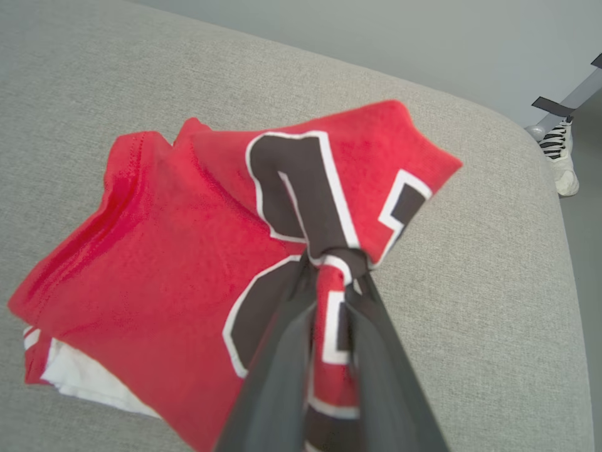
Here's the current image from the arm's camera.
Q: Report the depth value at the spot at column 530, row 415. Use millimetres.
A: 210 mm
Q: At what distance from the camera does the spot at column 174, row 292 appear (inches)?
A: 6.0 in
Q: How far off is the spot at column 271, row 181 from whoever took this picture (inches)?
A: 4.1 in
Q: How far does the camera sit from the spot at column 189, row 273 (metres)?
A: 0.154 m
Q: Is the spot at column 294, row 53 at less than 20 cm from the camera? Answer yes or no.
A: no
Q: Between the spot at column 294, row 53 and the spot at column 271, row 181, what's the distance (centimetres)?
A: 30.4 cm
